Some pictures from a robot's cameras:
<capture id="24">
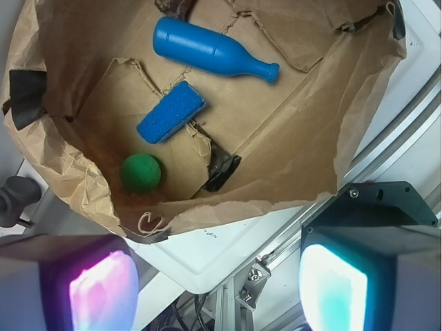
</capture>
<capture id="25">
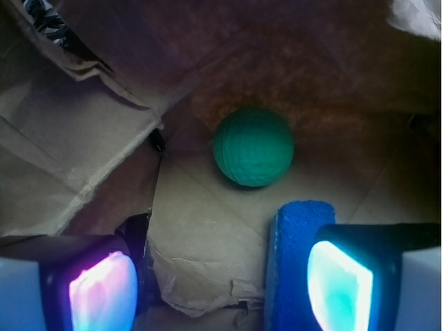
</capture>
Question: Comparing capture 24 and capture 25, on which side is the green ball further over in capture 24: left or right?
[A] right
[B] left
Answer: B

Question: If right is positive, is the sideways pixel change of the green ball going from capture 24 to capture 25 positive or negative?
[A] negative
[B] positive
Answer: B

